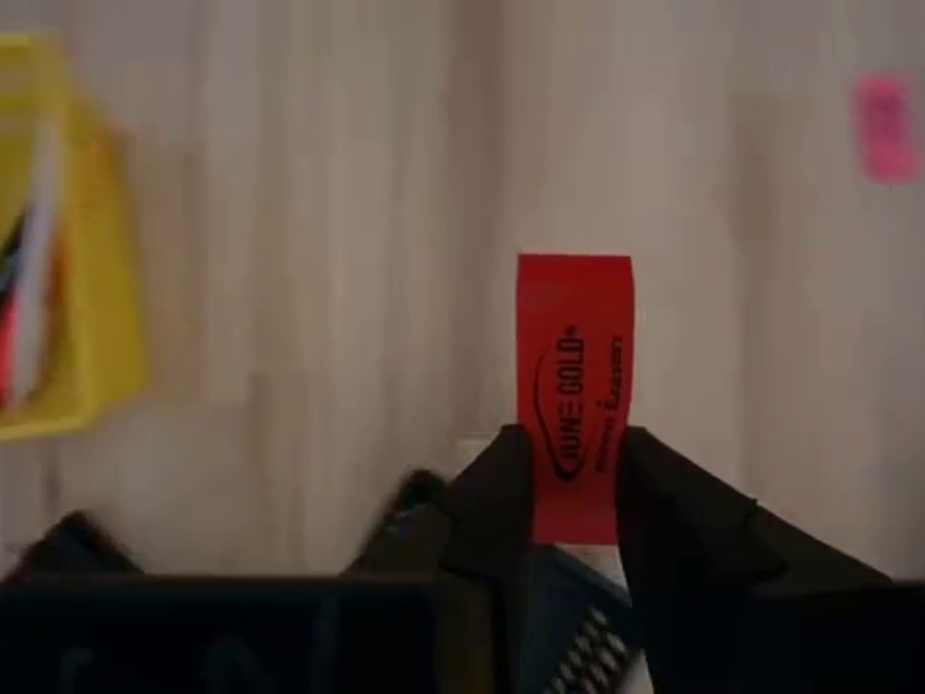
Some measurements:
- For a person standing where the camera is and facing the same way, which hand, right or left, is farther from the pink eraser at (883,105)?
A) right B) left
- B
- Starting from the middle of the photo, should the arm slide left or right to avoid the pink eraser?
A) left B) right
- A
